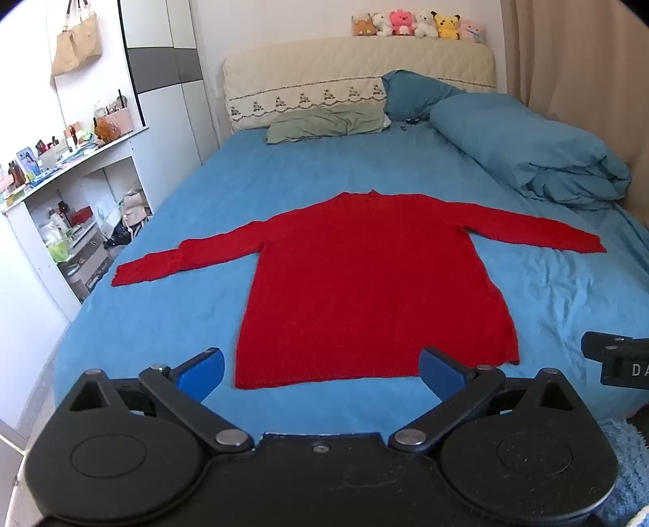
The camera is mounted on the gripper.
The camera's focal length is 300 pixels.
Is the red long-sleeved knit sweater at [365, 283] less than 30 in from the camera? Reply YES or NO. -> YES.
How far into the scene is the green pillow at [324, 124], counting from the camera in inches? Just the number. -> 53.6
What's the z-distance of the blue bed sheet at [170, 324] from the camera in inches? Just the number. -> 19.7
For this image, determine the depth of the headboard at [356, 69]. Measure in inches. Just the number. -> 58.1
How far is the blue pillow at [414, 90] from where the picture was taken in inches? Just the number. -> 55.5
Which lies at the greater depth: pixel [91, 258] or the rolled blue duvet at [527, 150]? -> pixel [91, 258]
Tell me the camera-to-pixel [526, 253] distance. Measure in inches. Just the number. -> 20.7
